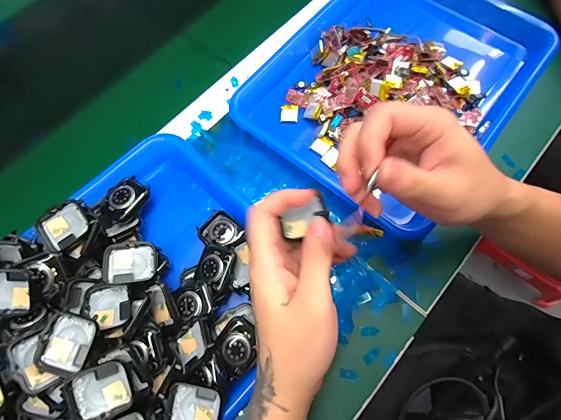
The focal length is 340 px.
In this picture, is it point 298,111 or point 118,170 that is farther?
point 298,111

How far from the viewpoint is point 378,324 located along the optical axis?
12.49 inches

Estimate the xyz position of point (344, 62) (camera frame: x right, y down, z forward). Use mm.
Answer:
(71, -163, 378)

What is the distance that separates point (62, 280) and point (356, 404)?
0.885ft

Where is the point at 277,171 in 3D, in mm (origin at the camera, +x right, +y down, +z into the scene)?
(-4, -43, 374)

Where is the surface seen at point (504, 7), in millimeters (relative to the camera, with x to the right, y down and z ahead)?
(268, -243, 410)

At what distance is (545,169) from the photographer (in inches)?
25.02

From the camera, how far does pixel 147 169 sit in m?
0.351

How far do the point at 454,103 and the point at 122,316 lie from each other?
1.296 ft

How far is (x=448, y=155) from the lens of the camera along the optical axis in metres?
0.221

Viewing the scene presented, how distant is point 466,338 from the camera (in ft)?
1.409

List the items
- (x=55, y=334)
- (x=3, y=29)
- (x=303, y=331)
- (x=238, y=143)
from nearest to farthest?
(x=303, y=331) → (x=55, y=334) → (x=238, y=143) → (x=3, y=29)

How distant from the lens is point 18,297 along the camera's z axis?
27.8 centimetres

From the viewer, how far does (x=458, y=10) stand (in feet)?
1.438

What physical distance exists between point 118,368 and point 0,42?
570 mm

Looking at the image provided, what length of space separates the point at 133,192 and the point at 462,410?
428mm

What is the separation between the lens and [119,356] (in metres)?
0.255

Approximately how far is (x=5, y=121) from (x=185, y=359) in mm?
830

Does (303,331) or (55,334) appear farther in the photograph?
(55,334)

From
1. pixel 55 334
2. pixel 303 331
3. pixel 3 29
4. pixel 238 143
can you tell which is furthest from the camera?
pixel 3 29

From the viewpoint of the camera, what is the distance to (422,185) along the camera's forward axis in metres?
0.210

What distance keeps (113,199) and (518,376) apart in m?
0.490

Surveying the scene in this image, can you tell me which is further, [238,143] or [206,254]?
[238,143]
